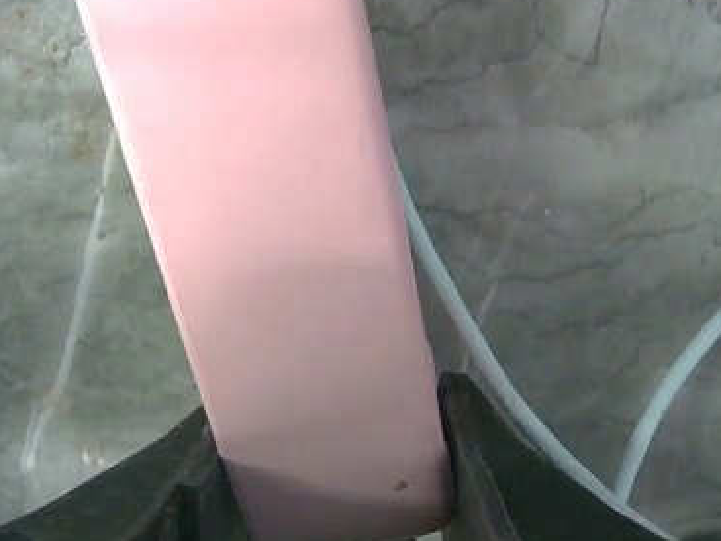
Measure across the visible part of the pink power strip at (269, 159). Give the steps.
Real span ≈ 2.9 cm
Edge pixels: (141, 199), (384, 124)
Span in the image = √((384 − 141)² + (199 − 124)²) = 254 px
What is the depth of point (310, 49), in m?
0.091
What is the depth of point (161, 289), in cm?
16.5
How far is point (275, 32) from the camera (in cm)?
9.0
